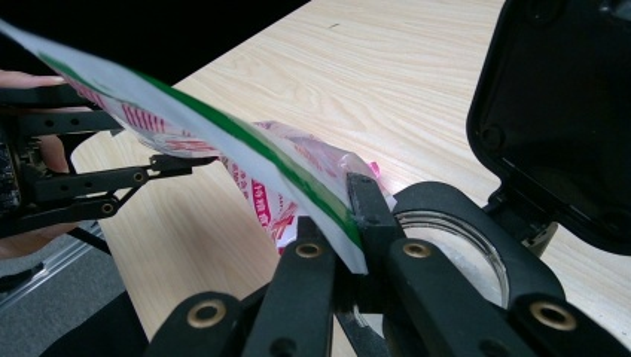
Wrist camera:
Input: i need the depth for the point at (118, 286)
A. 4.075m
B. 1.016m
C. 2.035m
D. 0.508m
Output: B
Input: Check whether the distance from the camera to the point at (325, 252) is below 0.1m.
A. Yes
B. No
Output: A
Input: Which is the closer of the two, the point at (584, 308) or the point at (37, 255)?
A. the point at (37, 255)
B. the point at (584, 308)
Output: B
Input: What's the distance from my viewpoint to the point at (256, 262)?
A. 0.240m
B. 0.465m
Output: A
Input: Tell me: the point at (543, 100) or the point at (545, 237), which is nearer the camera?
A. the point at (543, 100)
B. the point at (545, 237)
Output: A
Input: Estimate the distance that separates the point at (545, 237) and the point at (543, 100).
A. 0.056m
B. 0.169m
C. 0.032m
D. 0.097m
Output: A
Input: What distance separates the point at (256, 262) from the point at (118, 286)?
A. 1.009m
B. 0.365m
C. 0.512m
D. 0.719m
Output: A
